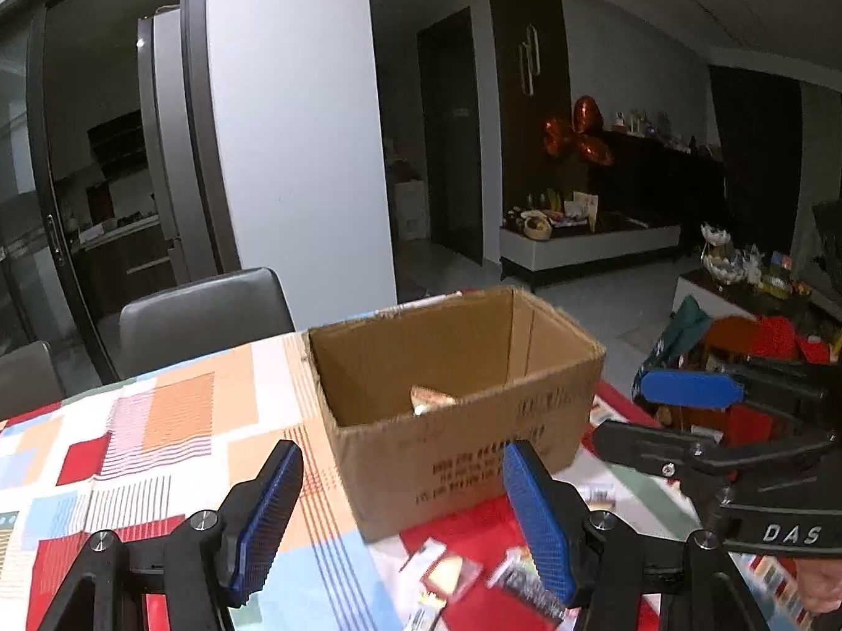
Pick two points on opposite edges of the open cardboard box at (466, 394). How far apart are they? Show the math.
Real size ≈ 20.1 cm
Edges: (438, 298), (496, 495)
Apparent size = √((496 − 438)² + (495 − 298)²) = 205 px
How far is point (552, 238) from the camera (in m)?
2.222
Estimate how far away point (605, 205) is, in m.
2.590
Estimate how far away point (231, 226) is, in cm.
121.5
